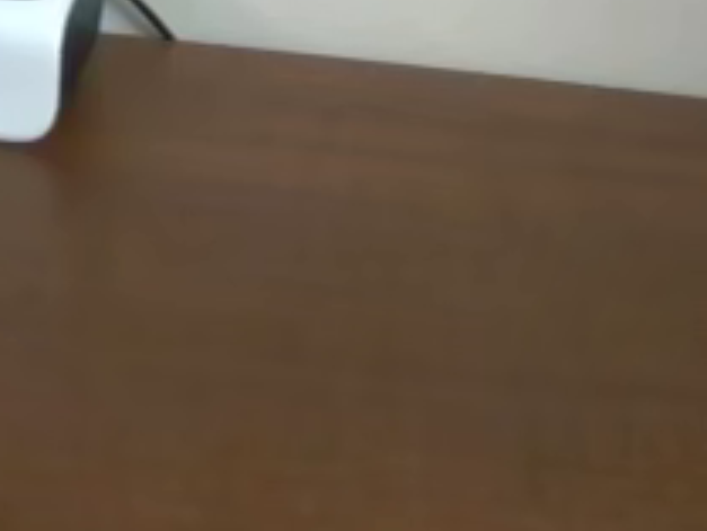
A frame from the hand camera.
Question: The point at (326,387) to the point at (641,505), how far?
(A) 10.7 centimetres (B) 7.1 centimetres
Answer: (A) 10.7 centimetres

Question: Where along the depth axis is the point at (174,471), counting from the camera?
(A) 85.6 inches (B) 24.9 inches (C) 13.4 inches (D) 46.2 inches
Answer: (C) 13.4 inches

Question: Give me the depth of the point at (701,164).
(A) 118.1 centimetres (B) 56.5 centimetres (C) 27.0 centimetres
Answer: (B) 56.5 centimetres

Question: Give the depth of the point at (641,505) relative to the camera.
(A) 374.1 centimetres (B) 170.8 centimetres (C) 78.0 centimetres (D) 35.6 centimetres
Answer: (D) 35.6 centimetres

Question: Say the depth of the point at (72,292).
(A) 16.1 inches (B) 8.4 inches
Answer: (A) 16.1 inches

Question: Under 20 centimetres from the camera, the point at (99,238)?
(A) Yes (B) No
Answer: (B) No

